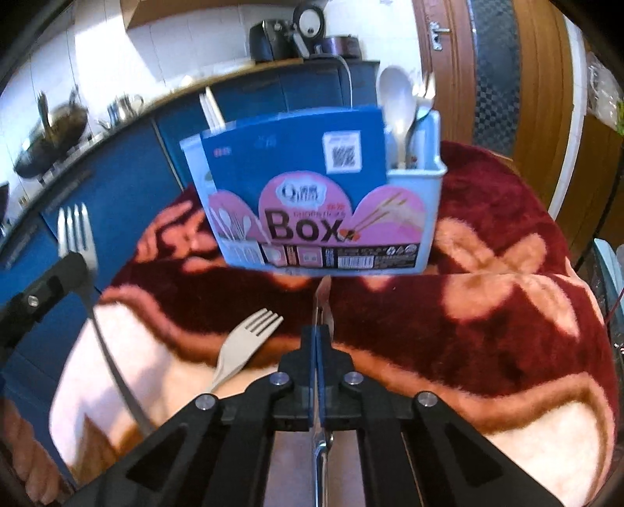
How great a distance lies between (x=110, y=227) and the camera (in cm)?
44.5

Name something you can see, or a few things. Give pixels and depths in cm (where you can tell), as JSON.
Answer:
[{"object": "light-blue utensil box", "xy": [324, 195], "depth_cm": 14.1}, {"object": "beige plastic fork", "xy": [250, 343], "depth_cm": 15.2}, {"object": "white spoon", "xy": [398, 105], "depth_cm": 13.7}, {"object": "slim metal utensil", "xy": [323, 296], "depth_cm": 17.3}, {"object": "dark red flowered blanket", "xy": [488, 312], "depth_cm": 13.5}, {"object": "metal fork", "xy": [74, 234]}]

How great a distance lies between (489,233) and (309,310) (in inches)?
7.69

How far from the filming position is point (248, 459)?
4.5 centimetres

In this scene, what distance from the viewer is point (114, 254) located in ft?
1.572

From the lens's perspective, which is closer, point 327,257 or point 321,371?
point 321,371

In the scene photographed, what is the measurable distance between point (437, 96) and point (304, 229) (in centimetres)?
134.8

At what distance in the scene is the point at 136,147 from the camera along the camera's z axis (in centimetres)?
41.8

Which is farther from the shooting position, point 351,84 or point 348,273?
point 351,84

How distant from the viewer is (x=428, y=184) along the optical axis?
5.11 inches

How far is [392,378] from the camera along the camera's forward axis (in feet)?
0.408

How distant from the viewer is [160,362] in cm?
15.4

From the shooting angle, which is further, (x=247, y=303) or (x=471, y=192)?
(x=471, y=192)

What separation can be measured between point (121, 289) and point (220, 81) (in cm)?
62.5

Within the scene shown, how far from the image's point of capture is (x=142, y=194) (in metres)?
0.490

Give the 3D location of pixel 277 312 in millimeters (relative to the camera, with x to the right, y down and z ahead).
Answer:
(-25, 30, 170)

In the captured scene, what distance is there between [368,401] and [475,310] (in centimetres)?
12.1

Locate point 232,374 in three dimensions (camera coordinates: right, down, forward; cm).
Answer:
(-5.3, 6.9, 14.2)
